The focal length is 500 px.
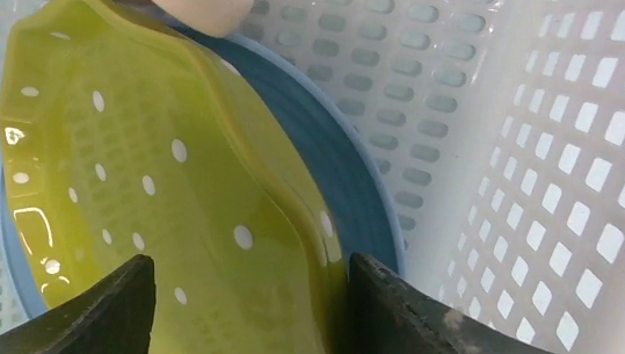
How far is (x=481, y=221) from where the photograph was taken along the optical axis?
0.605 ft

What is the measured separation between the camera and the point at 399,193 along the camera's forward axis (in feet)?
0.667

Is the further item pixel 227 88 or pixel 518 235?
pixel 518 235

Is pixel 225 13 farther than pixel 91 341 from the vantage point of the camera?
Yes

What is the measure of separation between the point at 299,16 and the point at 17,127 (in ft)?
0.418

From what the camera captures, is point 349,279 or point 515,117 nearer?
point 349,279

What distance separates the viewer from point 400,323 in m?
0.098

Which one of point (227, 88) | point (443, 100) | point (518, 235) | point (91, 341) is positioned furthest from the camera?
point (443, 100)

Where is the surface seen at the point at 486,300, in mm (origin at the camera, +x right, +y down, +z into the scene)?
(56, 40, 168)

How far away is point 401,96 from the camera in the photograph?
19.6 centimetres

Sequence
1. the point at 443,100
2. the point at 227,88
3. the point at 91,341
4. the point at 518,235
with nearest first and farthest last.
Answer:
the point at 91,341
the point at 227,88
the point at 518,235
the point at 443,100

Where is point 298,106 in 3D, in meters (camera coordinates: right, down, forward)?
(-0.005, -0.024, 0.171)

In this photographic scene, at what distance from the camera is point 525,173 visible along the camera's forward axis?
0.534 feet

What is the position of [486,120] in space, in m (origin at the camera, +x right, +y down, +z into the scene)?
(0.061, -0.020, 0.186)

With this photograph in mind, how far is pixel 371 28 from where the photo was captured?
0.194 meters

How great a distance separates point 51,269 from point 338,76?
0.505 ft

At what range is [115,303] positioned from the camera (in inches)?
3.86

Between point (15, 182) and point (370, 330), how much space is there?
0.575ft

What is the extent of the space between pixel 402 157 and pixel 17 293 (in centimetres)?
20.1

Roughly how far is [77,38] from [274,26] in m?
0.076

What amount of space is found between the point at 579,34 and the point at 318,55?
3.49 inches

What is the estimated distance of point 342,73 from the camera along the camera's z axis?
200mm

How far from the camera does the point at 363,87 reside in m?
0.199
